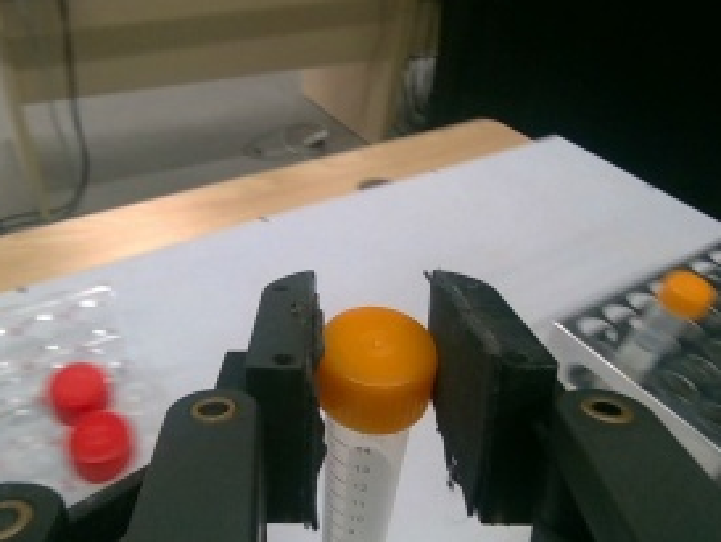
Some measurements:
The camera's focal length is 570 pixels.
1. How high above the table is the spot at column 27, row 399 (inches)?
2.7 in
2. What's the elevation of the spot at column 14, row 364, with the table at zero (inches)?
2.7 in
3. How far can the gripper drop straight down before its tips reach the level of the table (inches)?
7.9 in
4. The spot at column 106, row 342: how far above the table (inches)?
2.7 in
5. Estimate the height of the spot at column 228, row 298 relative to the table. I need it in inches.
0.0 in
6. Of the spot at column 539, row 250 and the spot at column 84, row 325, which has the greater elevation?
the spot at column 84, row 325
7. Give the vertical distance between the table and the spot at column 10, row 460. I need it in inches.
2.7 in
